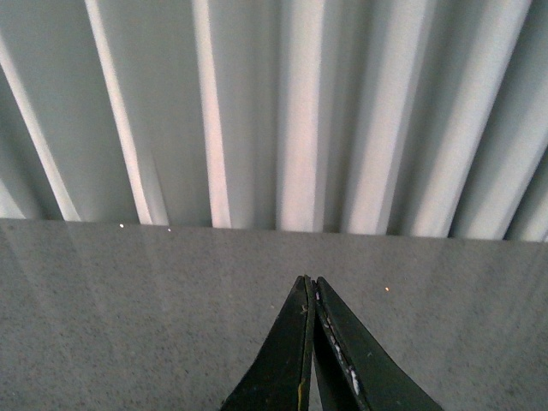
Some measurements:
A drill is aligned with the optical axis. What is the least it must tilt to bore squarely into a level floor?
60°
